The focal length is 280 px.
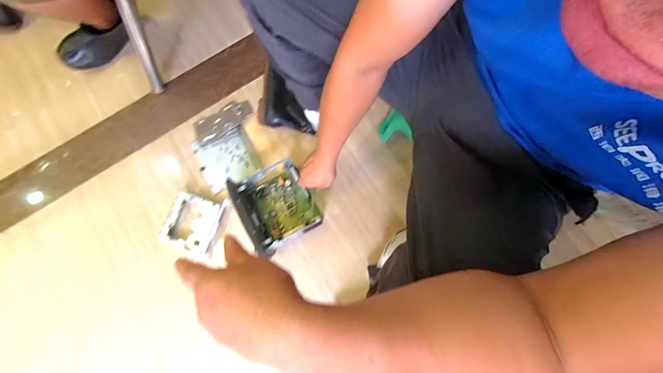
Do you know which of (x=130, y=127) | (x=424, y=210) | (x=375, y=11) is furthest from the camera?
(x=130, y=127)

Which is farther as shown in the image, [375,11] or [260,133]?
[260,133]

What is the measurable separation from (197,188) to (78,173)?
38.5 cm

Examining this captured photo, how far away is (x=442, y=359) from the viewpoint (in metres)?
0.213

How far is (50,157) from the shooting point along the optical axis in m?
0.835

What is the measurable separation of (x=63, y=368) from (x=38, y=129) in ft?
2.349

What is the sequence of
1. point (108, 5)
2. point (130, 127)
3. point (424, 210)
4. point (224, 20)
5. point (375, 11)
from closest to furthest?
point (375, 11), point (424, 210), point (108, 5), point (130, 127), point (224, 20)

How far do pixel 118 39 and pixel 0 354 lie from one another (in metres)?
0.860

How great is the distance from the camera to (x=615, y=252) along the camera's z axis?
0.221m

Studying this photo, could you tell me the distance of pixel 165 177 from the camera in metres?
0.828

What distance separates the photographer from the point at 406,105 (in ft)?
1.564

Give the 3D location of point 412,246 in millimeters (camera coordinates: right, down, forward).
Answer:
(105, 78, 361)

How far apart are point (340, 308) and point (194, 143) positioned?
775mm

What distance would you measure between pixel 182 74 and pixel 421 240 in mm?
882

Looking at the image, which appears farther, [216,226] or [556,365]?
[216,226]

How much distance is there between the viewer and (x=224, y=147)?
826 millimetres

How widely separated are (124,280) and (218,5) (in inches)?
36.69

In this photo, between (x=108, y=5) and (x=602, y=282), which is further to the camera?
(x=108, y=5)

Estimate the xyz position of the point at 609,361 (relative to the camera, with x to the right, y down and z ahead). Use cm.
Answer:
(20.8, 13.1, 20.9)

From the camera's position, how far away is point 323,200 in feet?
2.523

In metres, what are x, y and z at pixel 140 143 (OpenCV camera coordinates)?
(-0.591, -0.133, 0.863)

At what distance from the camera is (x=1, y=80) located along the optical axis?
86.1 centimetres

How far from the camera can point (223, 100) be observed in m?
0.855
